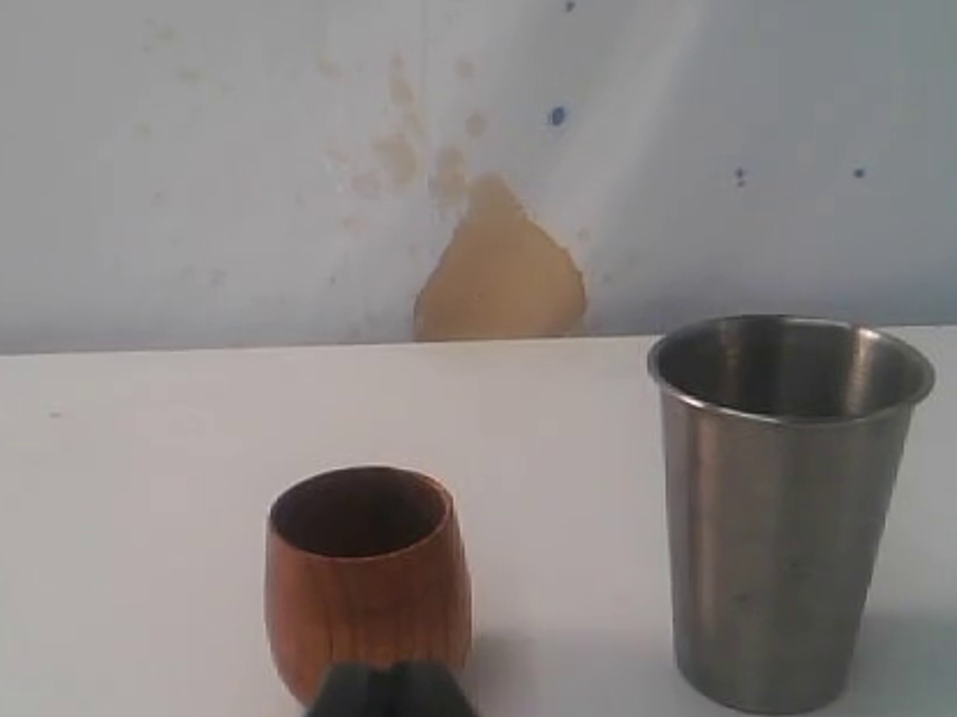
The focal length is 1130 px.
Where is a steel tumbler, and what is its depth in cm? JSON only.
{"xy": [782, 509], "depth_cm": 35.7}
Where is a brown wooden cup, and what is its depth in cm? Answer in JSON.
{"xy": [366, 579], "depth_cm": 38.3}
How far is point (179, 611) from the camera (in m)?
0.494
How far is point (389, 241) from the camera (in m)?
0.768
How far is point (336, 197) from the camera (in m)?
0.758
